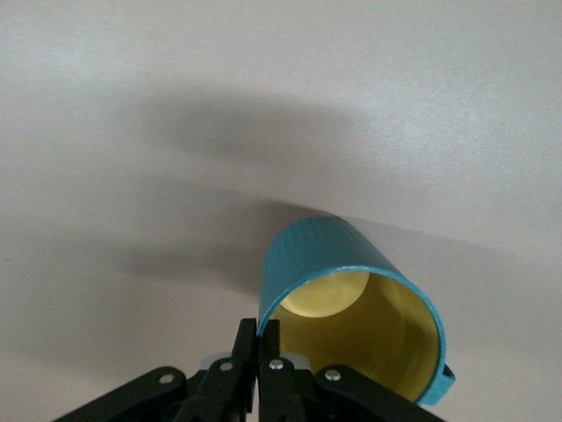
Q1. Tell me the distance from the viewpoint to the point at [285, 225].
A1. 244 millimeters

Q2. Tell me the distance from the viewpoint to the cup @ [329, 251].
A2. 153 millimeters

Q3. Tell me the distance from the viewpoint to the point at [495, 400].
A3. 256 millimeters

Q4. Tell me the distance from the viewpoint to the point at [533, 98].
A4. 202 millimeters

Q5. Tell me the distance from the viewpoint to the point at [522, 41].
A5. 196 millimeters

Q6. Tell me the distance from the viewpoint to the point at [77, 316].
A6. 289 millimeters

